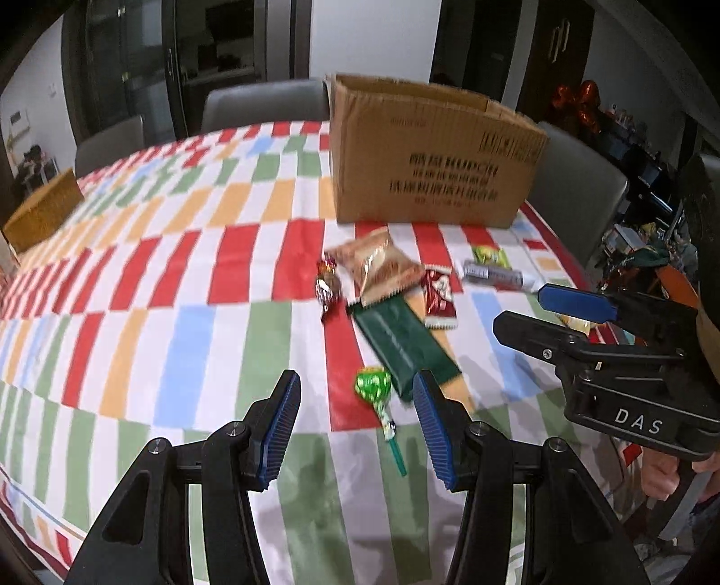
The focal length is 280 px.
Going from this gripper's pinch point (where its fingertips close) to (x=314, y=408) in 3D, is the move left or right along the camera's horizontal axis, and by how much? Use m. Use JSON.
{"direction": "left", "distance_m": 0.029}

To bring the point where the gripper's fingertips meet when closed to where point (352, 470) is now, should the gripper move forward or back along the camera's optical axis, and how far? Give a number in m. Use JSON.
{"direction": "forward", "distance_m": 0.023}

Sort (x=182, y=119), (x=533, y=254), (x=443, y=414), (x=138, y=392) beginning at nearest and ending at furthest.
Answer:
(x=443, y=414) → (x=138, y=392) → (x=533, y=254) → (x=182, y=119)

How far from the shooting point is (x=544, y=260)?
29.5 centimetres

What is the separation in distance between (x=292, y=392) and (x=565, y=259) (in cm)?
38.8

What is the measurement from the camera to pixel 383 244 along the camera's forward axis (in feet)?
0.73

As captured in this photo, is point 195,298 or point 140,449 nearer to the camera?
point 140,449

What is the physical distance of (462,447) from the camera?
0.07 meters

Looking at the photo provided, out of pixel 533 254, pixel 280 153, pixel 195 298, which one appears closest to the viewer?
pixel 195 298

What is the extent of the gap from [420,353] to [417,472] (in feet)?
0.28

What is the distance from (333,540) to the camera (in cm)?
12.3

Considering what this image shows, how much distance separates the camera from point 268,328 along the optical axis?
21.2cm

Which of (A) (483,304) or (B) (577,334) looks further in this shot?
(A) (483,304)

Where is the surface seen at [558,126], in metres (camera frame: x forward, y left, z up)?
(1.648, -1.883, 1.685)

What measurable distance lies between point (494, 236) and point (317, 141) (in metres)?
0.37

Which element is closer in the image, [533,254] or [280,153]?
[533,254]

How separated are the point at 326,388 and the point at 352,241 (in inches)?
5.07

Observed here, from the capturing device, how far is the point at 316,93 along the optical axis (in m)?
0.60

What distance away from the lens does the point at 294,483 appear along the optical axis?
0.475 feet

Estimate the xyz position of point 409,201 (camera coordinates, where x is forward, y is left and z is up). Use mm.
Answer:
(279, -56, 112)

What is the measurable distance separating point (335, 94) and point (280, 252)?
17.6 cm

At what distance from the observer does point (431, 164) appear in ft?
0.79

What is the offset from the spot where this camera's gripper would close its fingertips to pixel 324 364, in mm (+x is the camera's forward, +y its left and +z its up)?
(67, 23, -7)

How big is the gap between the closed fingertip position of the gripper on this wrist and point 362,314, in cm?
8.8

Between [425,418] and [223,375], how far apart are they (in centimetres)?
15.2

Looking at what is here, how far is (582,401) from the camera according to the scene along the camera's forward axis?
0.07m

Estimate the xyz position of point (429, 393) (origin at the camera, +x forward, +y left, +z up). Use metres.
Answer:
(0.099, -0.027, -0.033)
